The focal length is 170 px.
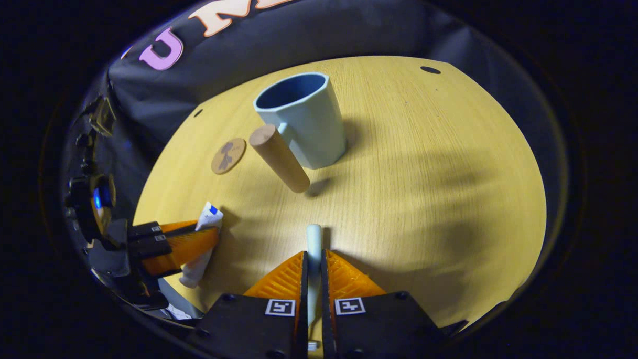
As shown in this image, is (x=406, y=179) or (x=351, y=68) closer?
(x=406, y=179)

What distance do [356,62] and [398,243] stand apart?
1.614ft

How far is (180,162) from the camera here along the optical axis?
0.334 meters

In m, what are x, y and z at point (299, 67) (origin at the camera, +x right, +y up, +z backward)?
(-0.059, 0.418, -0.435)

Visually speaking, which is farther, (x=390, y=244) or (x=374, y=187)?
(x=374, y=187)

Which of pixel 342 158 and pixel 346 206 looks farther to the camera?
pixel 342 158

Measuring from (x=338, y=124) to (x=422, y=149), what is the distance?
0.104 m

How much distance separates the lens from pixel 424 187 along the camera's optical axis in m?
0.146

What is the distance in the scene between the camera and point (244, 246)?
0.548 ft

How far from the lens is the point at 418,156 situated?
165 mm

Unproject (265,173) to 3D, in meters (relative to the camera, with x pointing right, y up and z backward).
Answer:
(-0.071, 0.009, -0.215)

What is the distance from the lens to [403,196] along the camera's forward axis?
0.148 m

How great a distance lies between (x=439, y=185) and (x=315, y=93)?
0.497 feet

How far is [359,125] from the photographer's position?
21.3 cm

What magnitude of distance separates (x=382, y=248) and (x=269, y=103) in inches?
7.64

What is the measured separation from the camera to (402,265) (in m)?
0.115

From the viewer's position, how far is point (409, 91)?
231 millimetres

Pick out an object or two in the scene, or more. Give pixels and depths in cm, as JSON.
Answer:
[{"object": "tube", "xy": [197, 268], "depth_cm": 13.6}, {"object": "coaster", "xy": [228, 156], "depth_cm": 25.8}, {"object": "toothbrush", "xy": [313, 244], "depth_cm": 13.3}, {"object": "cup", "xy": [303, 117], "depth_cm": 12.6}]
